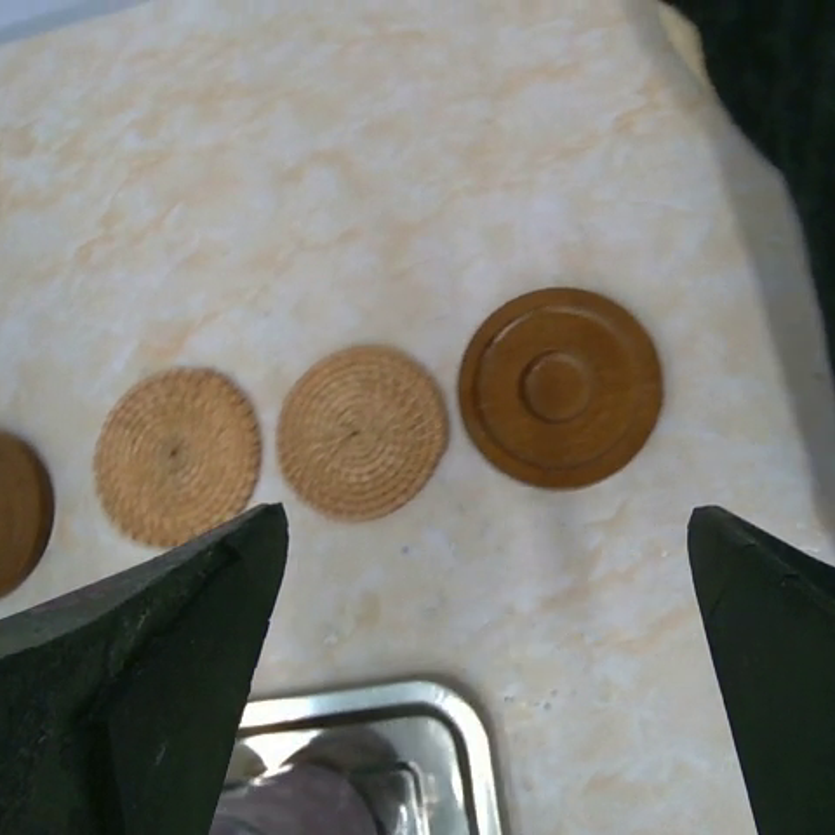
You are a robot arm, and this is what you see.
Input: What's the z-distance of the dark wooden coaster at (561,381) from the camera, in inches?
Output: 14.4 in.
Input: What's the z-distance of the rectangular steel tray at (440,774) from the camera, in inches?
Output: 13.6 in.
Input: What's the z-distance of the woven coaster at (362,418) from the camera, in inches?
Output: 15.0 in.
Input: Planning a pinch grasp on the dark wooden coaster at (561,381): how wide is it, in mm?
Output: 106 mm.
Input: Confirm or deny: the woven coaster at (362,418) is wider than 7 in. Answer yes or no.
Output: No.
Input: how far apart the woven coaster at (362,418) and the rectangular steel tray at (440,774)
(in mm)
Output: 191 mm.
